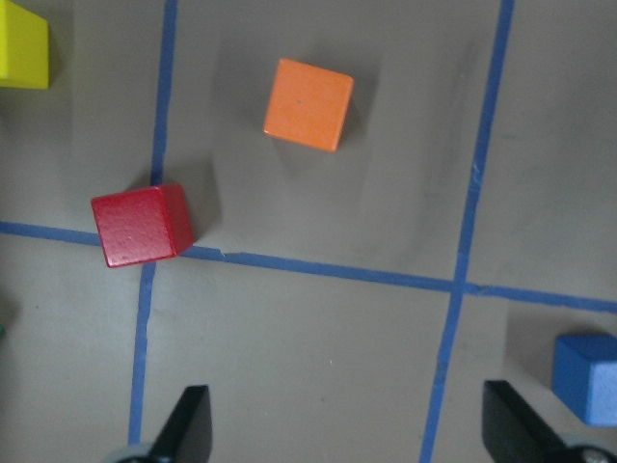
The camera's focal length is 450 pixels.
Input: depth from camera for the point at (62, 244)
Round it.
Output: 35 cm
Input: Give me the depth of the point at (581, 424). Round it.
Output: 37 cm
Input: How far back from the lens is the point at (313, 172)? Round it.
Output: 34 cm
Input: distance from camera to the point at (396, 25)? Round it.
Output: 33 cm
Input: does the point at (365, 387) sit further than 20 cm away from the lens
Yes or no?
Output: yes
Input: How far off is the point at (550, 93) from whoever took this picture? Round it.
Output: 33 cm
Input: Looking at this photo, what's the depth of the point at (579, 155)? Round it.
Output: 34 cm
